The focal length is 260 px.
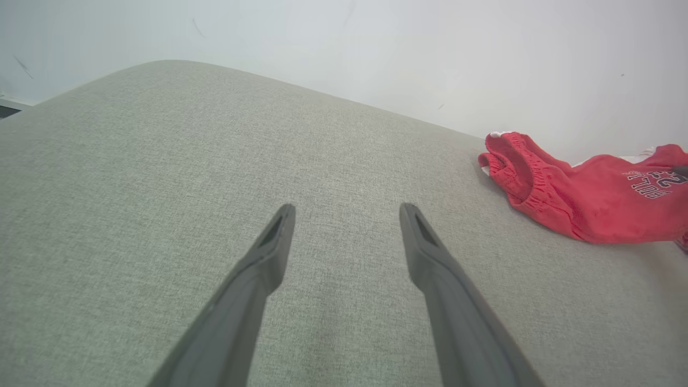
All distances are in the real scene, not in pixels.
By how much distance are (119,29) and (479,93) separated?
0.847 m

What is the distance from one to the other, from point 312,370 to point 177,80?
396mm

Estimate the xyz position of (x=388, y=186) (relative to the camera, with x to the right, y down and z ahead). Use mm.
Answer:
(45, -20, 270)

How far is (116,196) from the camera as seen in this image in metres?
0.192

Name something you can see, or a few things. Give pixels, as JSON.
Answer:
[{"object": "garment", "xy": [592, 198]}]

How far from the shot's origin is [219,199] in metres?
0.211

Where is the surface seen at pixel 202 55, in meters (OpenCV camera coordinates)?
(-0.329, -0.348, 0.586)

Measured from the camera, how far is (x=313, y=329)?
0.168 meters

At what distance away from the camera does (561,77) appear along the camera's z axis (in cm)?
59.6

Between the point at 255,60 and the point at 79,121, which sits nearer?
the point at 79,121

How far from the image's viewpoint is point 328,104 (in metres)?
0.403

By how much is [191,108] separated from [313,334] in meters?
0.282

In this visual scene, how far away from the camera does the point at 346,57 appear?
0.589 m

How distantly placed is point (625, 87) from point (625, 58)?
0.240ft

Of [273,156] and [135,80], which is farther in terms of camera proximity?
[135,80]

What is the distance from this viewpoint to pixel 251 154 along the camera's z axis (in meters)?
0.256

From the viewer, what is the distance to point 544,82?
0.606 meters

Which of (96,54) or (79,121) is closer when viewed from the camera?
(79,121)
